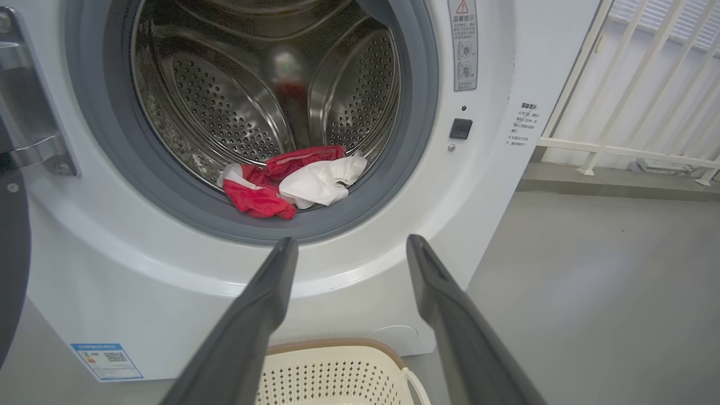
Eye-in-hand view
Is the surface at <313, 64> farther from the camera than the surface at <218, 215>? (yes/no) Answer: Yes.
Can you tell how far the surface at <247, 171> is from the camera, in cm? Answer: 39.1
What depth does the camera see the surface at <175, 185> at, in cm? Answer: 28.9
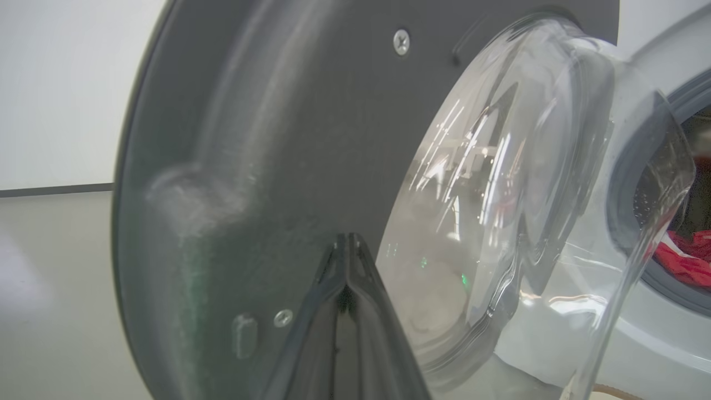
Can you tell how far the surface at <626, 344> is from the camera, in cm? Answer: 38.0
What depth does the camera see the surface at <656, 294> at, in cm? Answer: 35.0
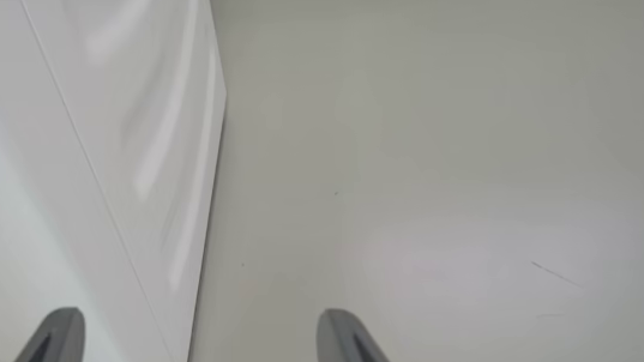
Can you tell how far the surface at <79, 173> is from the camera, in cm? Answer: 25.2
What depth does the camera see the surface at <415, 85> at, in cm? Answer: 67.9
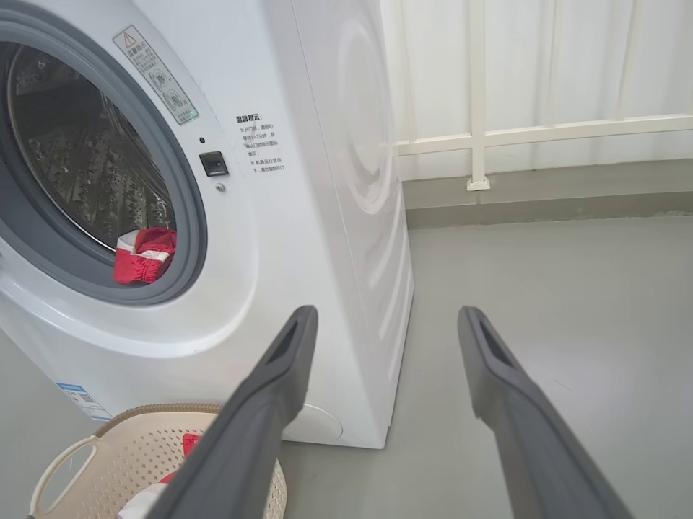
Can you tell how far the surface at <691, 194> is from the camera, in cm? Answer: 80.1
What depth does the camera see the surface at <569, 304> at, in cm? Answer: 69.0
